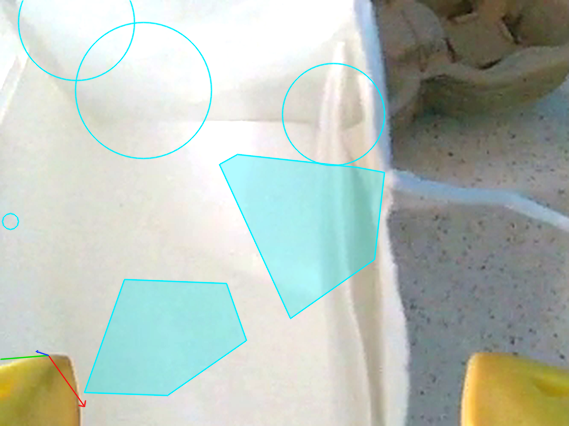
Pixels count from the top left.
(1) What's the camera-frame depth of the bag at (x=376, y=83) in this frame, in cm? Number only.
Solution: 17.2
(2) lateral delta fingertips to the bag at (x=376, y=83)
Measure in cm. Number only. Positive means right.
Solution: 2.8
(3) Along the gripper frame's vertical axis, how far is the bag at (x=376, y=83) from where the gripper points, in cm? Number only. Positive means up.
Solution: 0.9
